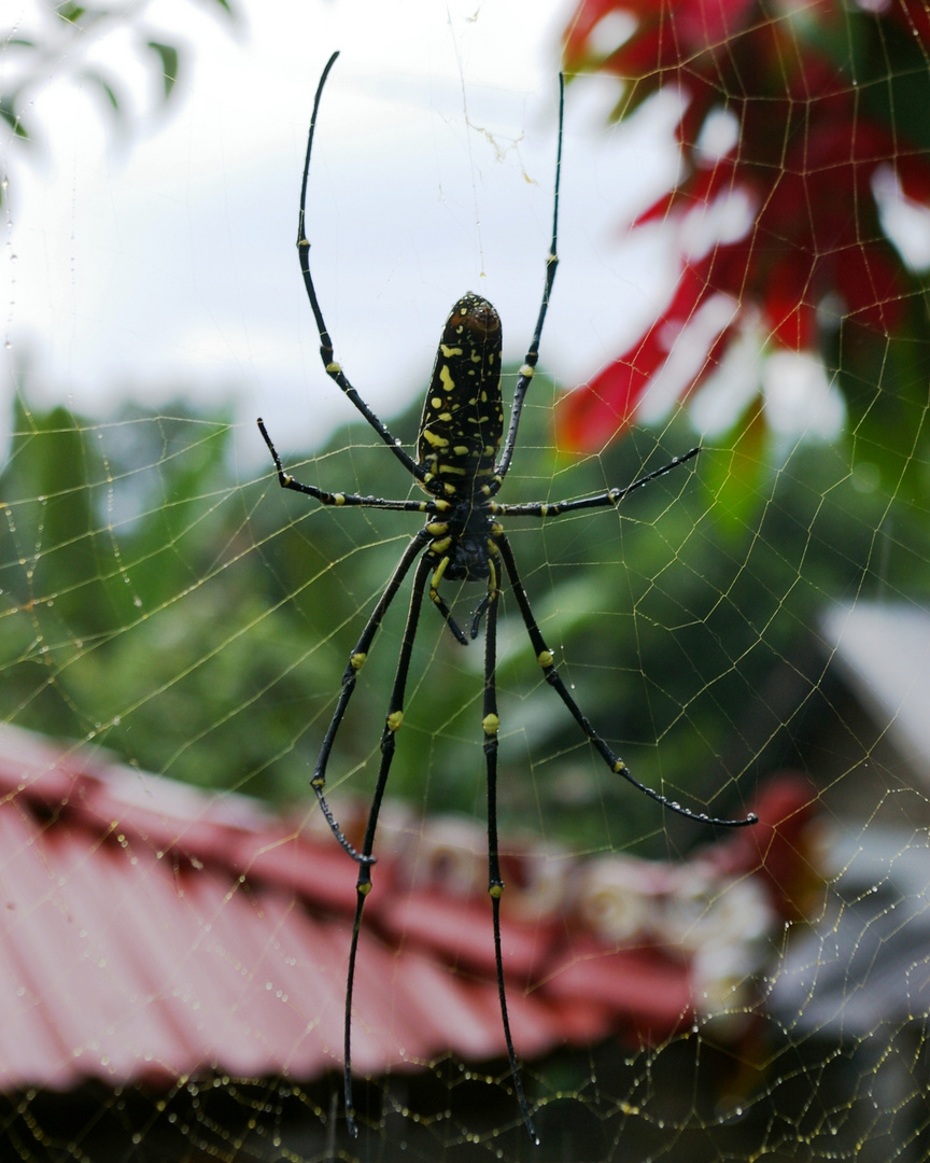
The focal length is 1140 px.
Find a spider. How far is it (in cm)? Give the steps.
Location: (453, 557)
Edge pixels: (332, 60), (535, 1135)
Apparent span = √((535 - 332)² + (1135 - 60)²) = 1094 px
True span ≈ 16.5 cm
Depth = focal length × true span / apparent span = 1140 × 16.5 / 1094 = 17.2 cm
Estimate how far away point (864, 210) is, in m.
0.173
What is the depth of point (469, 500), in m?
0.176
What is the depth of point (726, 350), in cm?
18.5
